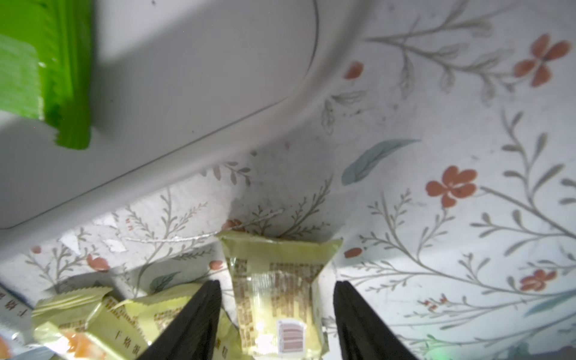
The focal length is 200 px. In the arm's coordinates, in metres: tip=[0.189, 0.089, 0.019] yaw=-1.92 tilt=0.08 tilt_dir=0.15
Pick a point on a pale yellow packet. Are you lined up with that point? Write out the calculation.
Pale yellow packet: pixel (277, 296)
Going straight down, the gripper lands at: (280, 291)
Offset right in the image ≈ -0.001 m
Offset up in the image ≈ 0.000 m
Image right, in the arm's axes = (cos(yaw), sin(yaw)) = (cos(-1.92), sin(-1.92)) = (-0.342, -0.940)
Image up, in the arm's axes = (-sin(yaw), cos(yaw)) = (0.940, -0.342)
Move = offset right × image right + offset up × image up = -0.001 × (-0.342, -0.940) + 0.000 × (0.940, -0.342) = (0.000, 0.001) m
Target = tip + move = (0.189, 0.089) + (0.000, 0.001) = (0.189, 0.090) m
Length of the move = √(0.000² + 0.001²) = 0.001 m
Lined up (within 0.02 m)? 0.001 < 0.02, so yes
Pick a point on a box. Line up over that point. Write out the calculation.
Box: pixel (187, 94)
Going straight down, the gripper lands at: (280, 291)
Offset right in the image ≈ -0.034 m
Offset up in the image ≈ 0.080 m
Image right, in the arm's axes = (cos(yaw), sin(yaw)) = (cos(-1.92), sin(-1.92)) = (-0.342, -0.940)
Image up, in the arm's axes = (-sin(yaw), cos(yaw)) = (0.940, -0.342)
Move = offset right × image right + offset up × image up = -0.034 × (-0.342, -0.940) + 0.080 × (0.940, -0.342) = (0.087, 0.005) m
Target = tip + move = (0.189, 0.089) + (0.087, 0.005) = (0.276, 0.094) m
Length of the move = √(0.087² + 0.005²) = 0.087 m
Lined up before moving (within 0.02 m)? 0.087 ≥ 0.02, so no
